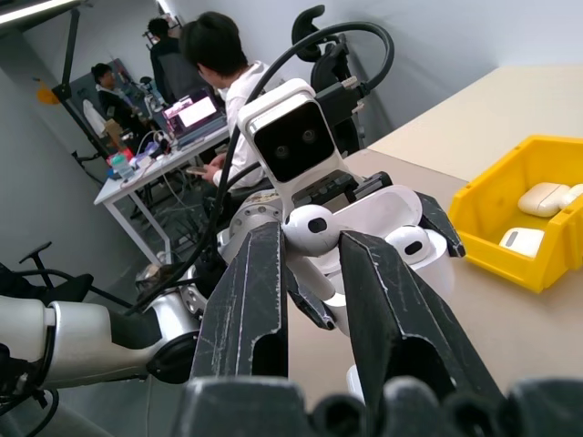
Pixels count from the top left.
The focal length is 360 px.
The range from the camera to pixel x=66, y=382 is 28 centimetres.
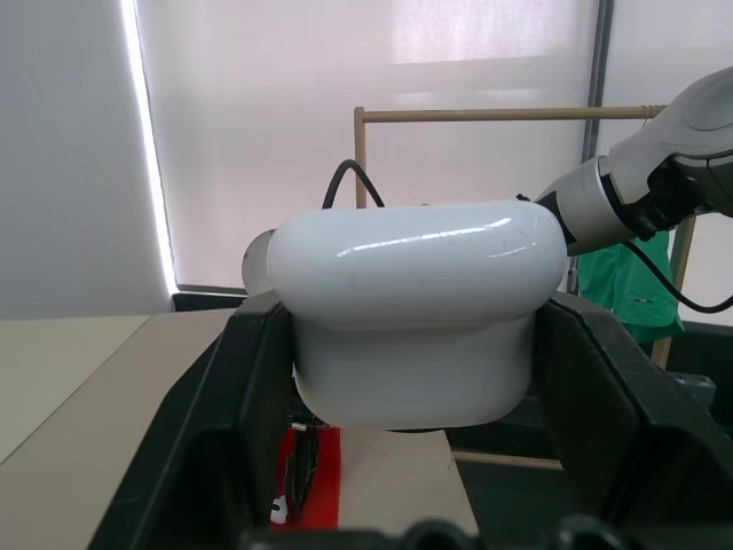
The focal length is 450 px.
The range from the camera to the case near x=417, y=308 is 8 centimetres.
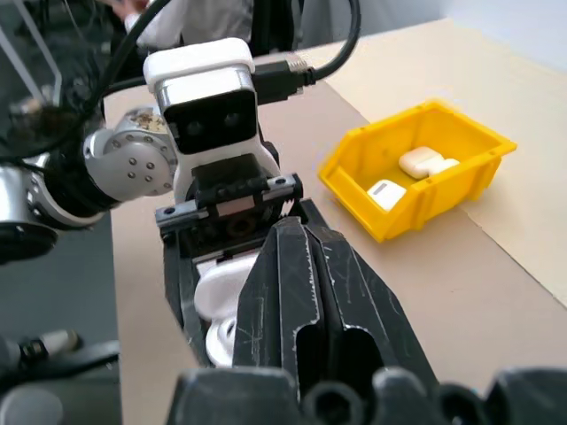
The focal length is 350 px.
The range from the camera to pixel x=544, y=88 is 58 centimetres.
